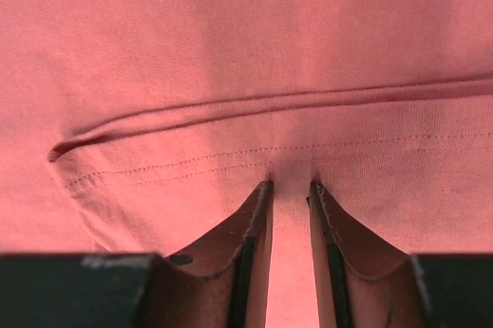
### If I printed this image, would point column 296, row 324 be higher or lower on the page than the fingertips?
lower

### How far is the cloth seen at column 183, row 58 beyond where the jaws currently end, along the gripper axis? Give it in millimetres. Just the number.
32

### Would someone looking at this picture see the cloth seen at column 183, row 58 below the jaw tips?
no

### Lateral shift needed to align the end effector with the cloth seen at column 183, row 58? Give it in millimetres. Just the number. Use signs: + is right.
-39

